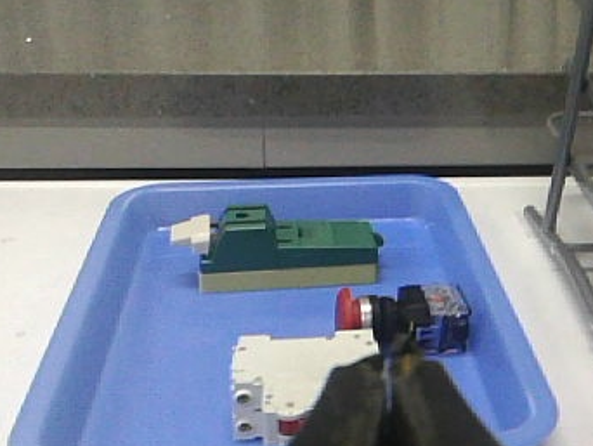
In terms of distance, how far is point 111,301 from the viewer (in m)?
0.55

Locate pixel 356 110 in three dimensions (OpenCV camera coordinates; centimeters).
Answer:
(5.2, -9.7, 73.1)

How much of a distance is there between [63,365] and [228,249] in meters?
0.14

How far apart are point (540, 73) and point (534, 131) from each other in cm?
5.3

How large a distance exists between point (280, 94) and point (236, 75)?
0.04 m

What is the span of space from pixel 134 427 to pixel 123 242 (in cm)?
18.7

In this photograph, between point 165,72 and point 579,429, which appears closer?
point 579,429

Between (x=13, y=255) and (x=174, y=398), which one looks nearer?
(x=174, y=398)

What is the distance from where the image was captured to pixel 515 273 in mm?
594

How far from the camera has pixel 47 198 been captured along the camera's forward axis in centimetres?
73.1

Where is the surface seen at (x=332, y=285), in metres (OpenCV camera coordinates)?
(0.024, 0.043, 0.580)

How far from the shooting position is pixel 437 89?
0.72m

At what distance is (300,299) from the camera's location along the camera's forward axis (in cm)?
56.8

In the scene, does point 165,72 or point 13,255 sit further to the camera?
point 165,72

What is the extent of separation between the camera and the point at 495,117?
727 millimetres

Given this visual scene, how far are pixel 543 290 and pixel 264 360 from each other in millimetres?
229

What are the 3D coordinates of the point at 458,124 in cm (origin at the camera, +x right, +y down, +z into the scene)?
(14.2, -8.7, 73.4)

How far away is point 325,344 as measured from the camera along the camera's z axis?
0.45m

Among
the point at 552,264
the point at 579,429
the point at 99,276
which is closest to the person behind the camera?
the point at 579,429

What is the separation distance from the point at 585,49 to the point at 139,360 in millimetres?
333

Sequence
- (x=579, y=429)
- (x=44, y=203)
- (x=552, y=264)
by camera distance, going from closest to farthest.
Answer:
(x=579, y=429)
(x=552, y=264)
(x=44, y=203)

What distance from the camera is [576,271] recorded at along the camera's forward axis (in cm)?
54.3

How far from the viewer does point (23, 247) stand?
2.153ft
